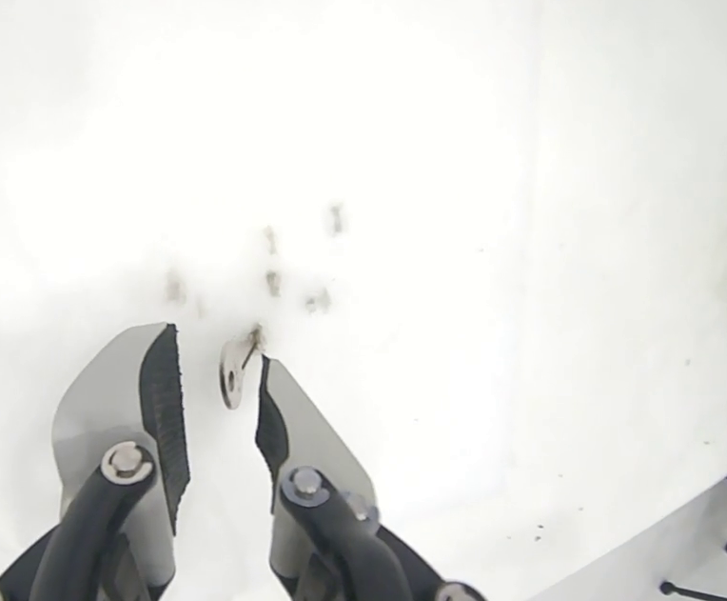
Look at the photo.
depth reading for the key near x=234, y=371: 5.6 inches
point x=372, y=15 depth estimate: 5.7 inches
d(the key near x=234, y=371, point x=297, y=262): 1.6 inches
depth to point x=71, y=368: 4.6 inches
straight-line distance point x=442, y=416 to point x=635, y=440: 6.4 inches
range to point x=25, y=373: 4.3 inches
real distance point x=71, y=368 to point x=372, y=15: 5.3 inches
